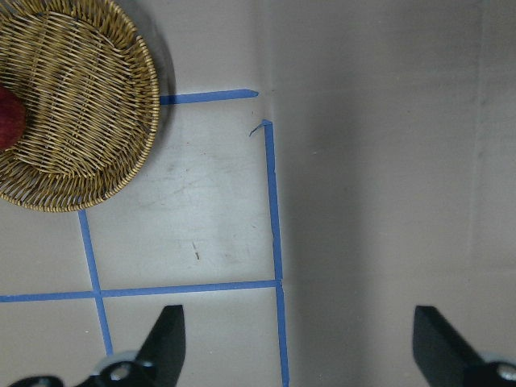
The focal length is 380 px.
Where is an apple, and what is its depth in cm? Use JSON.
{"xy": [11, 106], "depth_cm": 39.9}
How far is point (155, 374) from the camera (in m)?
0.10
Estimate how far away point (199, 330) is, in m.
0.52
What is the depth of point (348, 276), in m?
0.49
